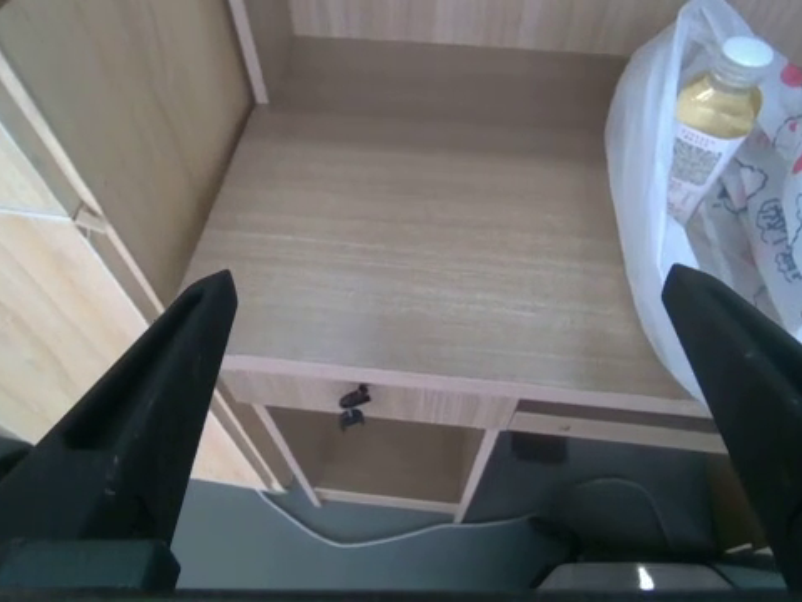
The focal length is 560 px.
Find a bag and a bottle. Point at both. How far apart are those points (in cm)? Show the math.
Bag: pixel (761, 239), depth ≈ 47.2 cm
Bottle: pixel (717, 111), depth ≈ 41.2 cm
Offset across the image ≈ 11.4 cm
Depth offset = 47.2 - 41.2 = 6.0 cm
Straight-line distance = √(offset across the image² + depth offset²) = √(11.4² + 6.0²) = 12.9 cm
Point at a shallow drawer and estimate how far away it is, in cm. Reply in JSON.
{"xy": [264, 390], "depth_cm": 53.6}
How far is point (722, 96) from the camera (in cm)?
40.7
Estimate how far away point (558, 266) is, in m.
0.498
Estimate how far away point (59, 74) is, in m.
0.348
